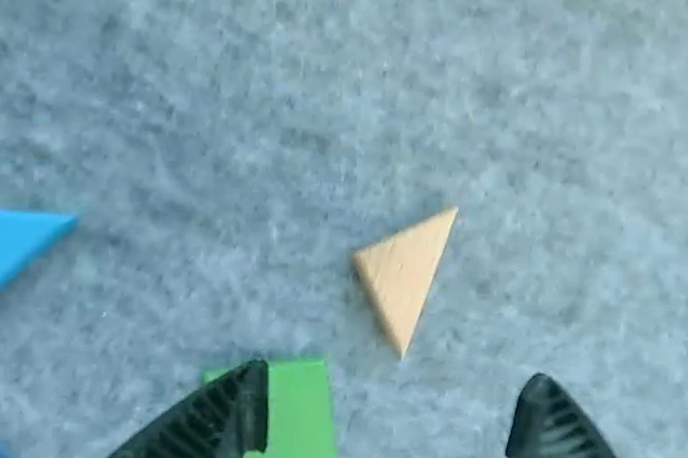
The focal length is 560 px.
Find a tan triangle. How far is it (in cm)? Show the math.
Location: (407, 272)
Edges: (352, 255), (431, 283)
Span in pixels = sqrt((431 - 352)**2 + (283 - 255)**2) = 84 px
Physical span ~ 2.5 cm
Distance from the camera = focal length * physical span / span in pixels = 560 * 2.5 / 84 = 16.7 cm
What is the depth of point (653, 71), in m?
0.183
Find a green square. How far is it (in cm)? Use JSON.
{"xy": [291, 441], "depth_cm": 16.4}
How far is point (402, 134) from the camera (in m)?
0.173
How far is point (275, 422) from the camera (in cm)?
16.3
